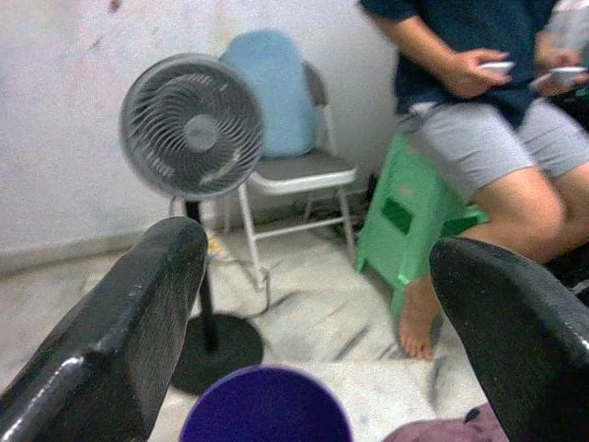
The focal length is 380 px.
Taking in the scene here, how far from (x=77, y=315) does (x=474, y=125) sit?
93.6cm

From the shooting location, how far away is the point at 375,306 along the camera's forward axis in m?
1.257

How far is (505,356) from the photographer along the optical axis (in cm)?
7.3

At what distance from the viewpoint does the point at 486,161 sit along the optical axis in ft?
2.683

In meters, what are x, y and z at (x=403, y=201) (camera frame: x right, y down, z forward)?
(0.329, -0.060, 1.144)

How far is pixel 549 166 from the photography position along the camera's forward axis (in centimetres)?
89.6

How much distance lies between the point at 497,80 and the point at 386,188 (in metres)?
0.466

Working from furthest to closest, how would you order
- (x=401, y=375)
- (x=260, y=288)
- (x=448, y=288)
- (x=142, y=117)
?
(x=260, y=288) > (x=401, y=375) > (x=142, y=117) > (x=448, y=288)

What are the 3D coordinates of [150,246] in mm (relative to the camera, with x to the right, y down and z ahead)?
(-31, 5, 79)

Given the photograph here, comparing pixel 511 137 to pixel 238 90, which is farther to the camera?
pixel 511 137

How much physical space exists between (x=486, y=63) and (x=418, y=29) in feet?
0.574

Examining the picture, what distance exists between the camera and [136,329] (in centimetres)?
6.0

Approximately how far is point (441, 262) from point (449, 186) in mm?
968

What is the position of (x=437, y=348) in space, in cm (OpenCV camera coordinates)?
(42.5, 38.2, 111.9)

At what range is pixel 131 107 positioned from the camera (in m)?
0.622

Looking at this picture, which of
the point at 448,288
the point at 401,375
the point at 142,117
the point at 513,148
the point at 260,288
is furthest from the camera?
the point at 260,288

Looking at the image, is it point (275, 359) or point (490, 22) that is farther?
point (275, 359)

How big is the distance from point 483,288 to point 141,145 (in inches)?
26.23

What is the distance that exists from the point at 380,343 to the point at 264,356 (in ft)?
1.146

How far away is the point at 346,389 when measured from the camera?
98.4cm

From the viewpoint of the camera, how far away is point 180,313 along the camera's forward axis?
8.5 centimetres

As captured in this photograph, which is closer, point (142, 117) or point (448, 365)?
point (142, 117)

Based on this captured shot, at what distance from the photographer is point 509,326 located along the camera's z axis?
0.072m
